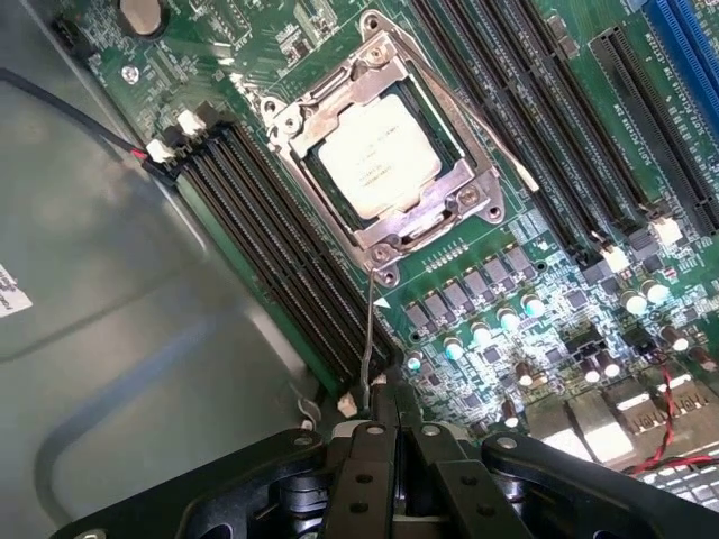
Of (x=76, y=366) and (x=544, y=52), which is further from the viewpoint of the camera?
(x=544, y=52)

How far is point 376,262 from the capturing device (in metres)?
0.203

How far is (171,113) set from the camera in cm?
20.8

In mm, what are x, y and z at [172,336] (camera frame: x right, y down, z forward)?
(-72, 24, 170)

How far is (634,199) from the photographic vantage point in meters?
0.178

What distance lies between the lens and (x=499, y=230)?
0.195 meters

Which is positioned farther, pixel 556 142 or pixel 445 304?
pixel 445 304

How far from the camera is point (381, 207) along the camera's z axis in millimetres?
195

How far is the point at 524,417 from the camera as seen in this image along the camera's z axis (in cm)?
21.5

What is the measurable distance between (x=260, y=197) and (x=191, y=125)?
0.042m

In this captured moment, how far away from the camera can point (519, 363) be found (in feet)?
0.692

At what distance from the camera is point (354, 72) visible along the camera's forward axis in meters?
0.183

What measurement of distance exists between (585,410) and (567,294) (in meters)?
0.053

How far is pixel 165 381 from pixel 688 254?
0.214 meters

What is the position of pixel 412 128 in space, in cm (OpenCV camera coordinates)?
(2.2, -6.0, 18.3)

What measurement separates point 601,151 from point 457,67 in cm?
6.6

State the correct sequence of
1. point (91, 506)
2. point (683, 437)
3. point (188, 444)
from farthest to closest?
point (683, 437)
point (188, 444)
point (91, 506)

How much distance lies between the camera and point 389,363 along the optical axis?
8.47 inches

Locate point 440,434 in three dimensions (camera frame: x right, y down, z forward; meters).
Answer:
(0.019, 0.037, 0.101)

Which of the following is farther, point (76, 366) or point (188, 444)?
point (188, 444)

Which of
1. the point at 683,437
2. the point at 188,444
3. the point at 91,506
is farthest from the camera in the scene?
the point at 683,437

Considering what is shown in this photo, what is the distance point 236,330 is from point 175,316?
35 millimetres

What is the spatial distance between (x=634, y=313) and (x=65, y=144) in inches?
9.68
